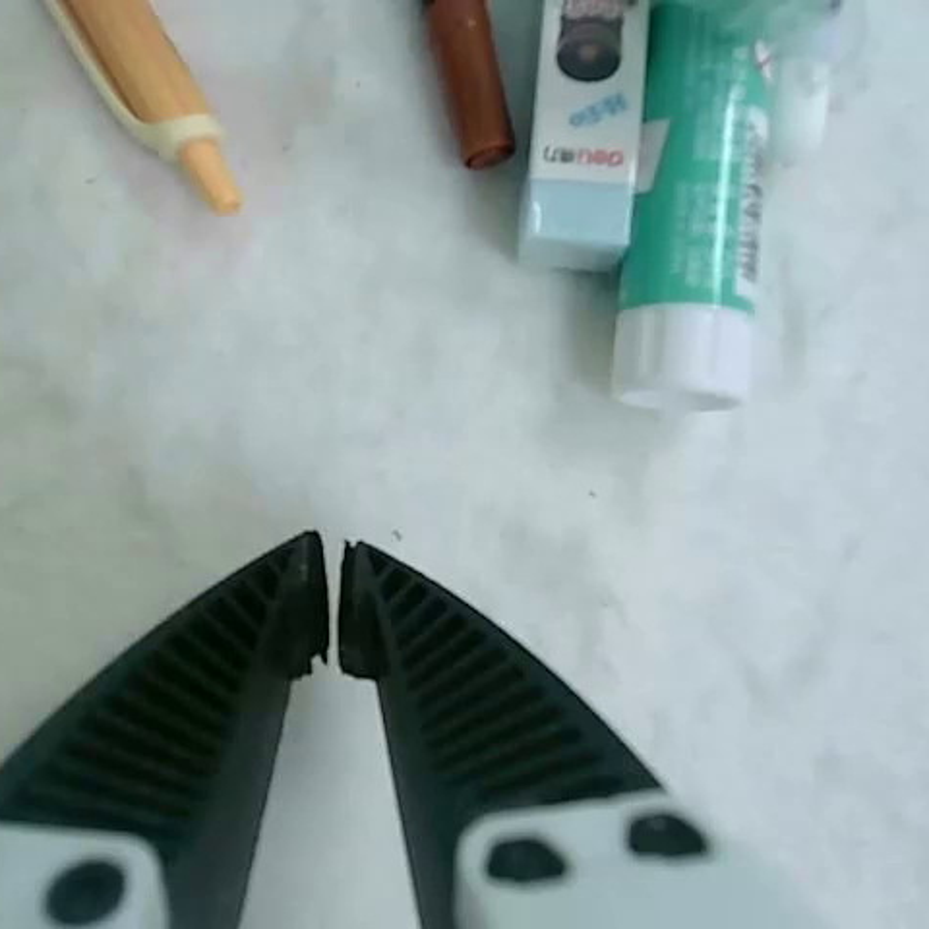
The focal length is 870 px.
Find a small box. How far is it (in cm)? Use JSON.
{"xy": [587, 136], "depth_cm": 12.1}
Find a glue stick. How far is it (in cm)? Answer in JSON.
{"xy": [703, 194], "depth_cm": 11.7}
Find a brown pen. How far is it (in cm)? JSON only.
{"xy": [471, 88], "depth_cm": 13.1}
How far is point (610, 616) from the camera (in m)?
0.13
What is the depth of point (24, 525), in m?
0.13
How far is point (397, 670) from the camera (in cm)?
10.2
